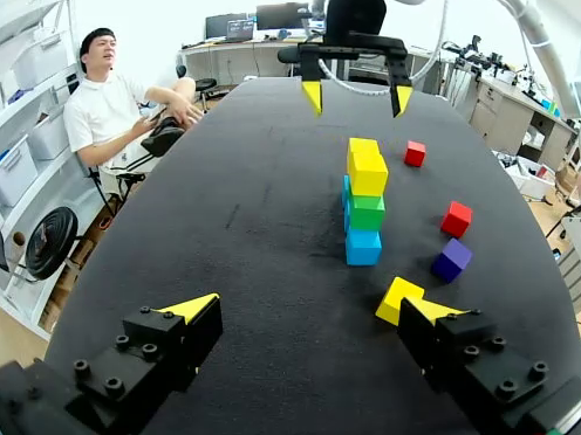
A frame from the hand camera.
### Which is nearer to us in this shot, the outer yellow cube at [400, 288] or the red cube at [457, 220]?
outer yellow cube

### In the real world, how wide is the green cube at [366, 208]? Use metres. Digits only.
0.032

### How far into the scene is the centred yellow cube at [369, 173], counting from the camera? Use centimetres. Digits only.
21.9

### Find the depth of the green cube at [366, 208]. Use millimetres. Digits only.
223

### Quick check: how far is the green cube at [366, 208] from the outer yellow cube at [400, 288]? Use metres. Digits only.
0.079

